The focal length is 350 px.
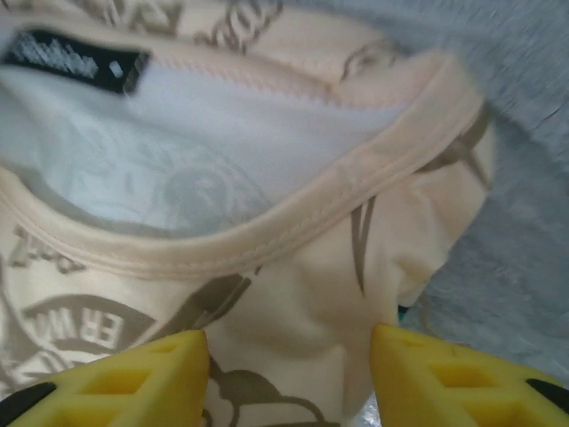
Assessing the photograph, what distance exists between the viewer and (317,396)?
0.099 m

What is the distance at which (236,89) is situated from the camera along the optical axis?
10.1 centimetres

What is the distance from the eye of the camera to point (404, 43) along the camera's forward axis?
11.9cm

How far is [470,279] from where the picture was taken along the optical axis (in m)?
0.115

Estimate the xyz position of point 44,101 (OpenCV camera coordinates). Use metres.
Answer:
(-0.073, -0.034, 0.104)

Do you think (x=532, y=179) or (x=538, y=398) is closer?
(x=538, y=398)

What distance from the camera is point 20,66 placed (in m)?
0.106

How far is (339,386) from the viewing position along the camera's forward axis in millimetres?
99

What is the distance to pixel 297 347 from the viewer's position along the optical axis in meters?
0.098

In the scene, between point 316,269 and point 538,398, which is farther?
point 316,269

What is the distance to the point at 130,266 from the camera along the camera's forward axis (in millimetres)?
96

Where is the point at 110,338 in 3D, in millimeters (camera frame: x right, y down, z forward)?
(-49, 35, 97)

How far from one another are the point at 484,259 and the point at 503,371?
0.183 feet

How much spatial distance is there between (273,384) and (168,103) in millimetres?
87

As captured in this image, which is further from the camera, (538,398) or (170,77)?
(170,77)

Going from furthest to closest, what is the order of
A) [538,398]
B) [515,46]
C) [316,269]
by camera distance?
[515,46]
[316,269]
[538,398]

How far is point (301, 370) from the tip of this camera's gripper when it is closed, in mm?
11

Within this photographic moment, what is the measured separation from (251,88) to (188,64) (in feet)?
0.066

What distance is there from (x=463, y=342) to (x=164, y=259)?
100 millimetres

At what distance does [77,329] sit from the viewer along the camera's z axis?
0.099 m

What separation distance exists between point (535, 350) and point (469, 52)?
100mm

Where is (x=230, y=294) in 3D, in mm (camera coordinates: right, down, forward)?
(-15, 22, 95)

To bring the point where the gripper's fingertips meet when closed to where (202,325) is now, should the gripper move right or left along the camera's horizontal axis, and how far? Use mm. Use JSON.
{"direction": "left", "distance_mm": 24}

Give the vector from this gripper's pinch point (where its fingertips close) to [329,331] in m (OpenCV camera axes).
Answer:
(0.011, -0.002, 0.004)

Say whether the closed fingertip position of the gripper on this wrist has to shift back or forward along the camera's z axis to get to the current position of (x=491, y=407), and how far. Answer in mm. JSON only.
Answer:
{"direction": "back", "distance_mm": 35}

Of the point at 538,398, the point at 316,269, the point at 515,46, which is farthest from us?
the point at 515,46
